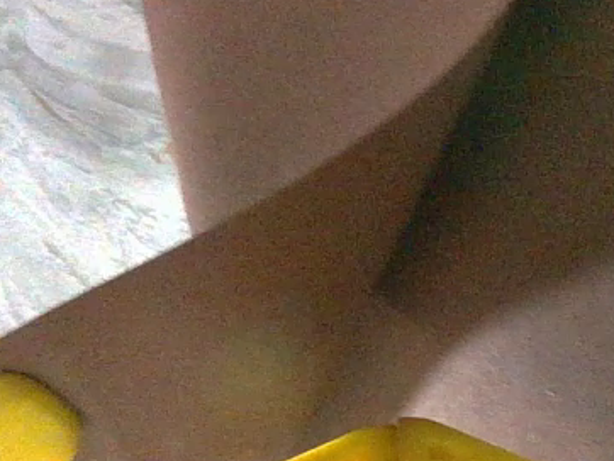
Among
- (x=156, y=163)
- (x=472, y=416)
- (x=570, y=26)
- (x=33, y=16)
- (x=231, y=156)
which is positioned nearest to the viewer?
(x=570, y=26)

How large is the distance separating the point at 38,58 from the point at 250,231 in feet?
0.448

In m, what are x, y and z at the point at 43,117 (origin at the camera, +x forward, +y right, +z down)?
(0.205, -0.077, -0.034)

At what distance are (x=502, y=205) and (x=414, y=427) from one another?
33 mm

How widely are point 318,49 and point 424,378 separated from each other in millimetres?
60

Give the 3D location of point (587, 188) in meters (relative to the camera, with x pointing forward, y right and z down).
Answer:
(0.082, 0.036, -0.005)

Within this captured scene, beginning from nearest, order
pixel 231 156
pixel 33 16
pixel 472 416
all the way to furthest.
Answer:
pixel 472 416, pixel 231 156, pixel 33 16

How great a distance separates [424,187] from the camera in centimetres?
10.1

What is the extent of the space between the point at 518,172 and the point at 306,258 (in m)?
0.032

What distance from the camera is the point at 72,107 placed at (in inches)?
7.44

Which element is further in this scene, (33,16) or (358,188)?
(33,16)

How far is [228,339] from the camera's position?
9.7 cm

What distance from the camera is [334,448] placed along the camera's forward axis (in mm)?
84

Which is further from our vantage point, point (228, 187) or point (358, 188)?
point (228, 187)

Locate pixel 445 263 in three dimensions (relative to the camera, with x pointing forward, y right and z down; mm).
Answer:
(105, 22, 5)

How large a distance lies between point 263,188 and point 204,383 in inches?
1.76

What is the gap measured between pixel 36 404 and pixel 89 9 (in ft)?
0.358

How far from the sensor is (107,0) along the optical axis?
156 mm

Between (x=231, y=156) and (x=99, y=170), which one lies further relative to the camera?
(x=99, y=170)

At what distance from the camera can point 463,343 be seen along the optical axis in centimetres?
10.7

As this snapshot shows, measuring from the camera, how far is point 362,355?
0.120 metres

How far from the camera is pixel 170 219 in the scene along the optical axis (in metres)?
0.168

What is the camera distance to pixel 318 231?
0.299 ft
